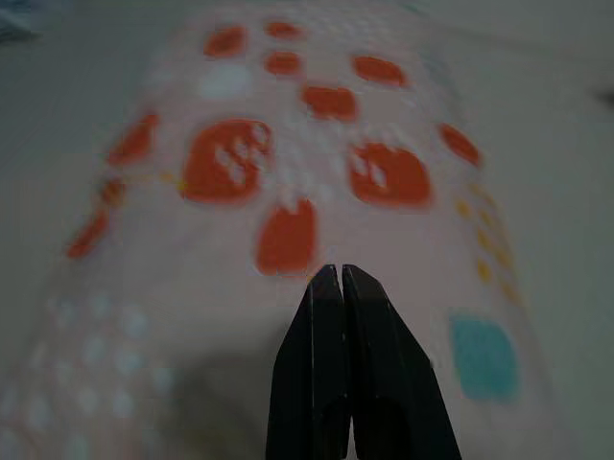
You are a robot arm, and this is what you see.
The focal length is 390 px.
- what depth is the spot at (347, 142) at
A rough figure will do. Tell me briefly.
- Close to 30 centimeters.
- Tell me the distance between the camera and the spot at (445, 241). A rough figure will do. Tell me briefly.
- The camera is 26 centimeters from the spot at (445, 241).
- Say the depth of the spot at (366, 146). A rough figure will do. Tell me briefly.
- The camera is 30 centimeters from the spot at (366, 146).
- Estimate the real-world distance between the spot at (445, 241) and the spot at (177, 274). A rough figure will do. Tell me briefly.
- About 17 centimeters.
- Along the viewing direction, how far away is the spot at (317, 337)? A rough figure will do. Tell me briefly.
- I'd say 8 centimeters.
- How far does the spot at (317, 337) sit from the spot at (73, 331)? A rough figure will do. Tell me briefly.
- It comes to 20 centimeters.
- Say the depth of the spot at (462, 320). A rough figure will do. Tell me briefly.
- About 23 centimeters.
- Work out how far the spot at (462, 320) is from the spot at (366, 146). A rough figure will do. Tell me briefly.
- That's roughly 14 centimeters.
